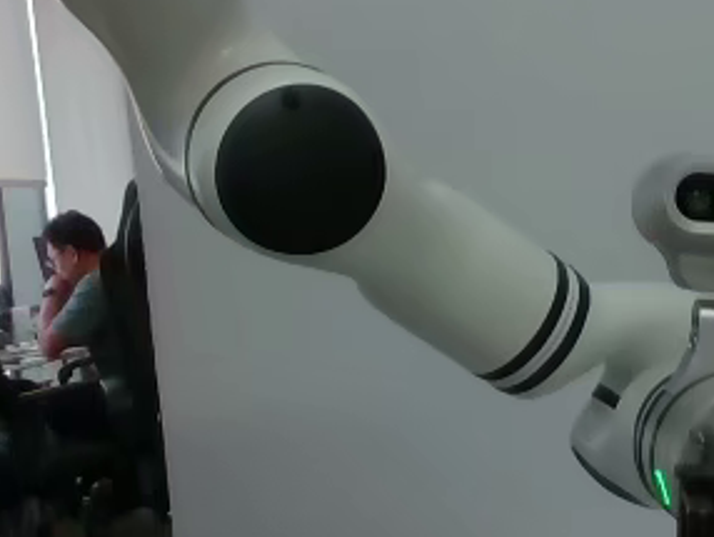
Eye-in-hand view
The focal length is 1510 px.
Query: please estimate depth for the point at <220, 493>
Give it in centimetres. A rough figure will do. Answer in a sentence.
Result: The range from the camera to the point at <220, 493> is 84 cm.
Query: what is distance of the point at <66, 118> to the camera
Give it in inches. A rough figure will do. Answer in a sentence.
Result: The distance from the camera to the point at <66, 118> is 153 in.
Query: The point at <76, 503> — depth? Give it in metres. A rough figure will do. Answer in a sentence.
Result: The estimated depth of the point at <76, 503> from the camera is 3.08 m.
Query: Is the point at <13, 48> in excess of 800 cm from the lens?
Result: no
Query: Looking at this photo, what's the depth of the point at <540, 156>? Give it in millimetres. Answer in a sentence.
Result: The z-distance from the camera to the point at <540, 156> is 797 mm.
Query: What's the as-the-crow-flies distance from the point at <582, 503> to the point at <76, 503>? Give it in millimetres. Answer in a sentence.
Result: The real-world distance between the point at <582, 503> and the point at <76, 503> is approximately 2398 mm.
